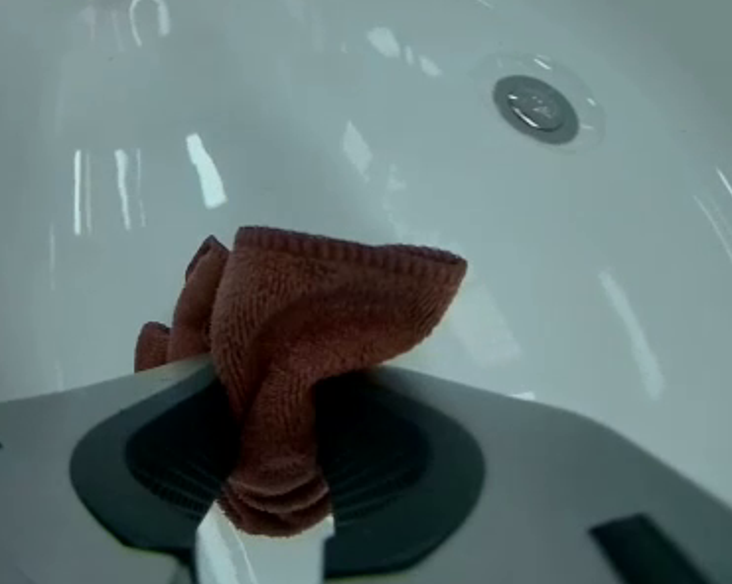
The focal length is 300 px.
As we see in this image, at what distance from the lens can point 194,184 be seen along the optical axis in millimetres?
144

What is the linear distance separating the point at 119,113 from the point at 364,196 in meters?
0.190

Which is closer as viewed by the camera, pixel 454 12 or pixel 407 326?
pixel 407 326

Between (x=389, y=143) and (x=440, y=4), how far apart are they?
0.579 ft

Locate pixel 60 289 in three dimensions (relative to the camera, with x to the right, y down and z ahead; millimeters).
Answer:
(-168, 11, 116)

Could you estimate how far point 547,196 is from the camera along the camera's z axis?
0.168m

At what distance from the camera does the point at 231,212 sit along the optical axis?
0.473 ft

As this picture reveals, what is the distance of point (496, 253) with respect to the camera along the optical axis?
0.161m

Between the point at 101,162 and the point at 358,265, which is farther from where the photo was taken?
the point at 101,162

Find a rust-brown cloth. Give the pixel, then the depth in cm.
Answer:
(302, 326), 8.4 cm

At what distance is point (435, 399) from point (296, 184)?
0.410 feet

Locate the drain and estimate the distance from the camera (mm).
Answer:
(533, 107), 176 mm

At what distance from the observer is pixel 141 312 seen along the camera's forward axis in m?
0.125

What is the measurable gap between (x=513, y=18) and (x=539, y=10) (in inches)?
1.12

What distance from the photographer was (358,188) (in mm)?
156

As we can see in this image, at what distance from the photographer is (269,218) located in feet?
0.478

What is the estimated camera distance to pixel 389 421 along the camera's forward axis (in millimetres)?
80

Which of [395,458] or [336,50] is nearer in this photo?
[395,458]

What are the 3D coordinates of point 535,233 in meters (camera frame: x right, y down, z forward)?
(0.097, -0.028, 0.165)
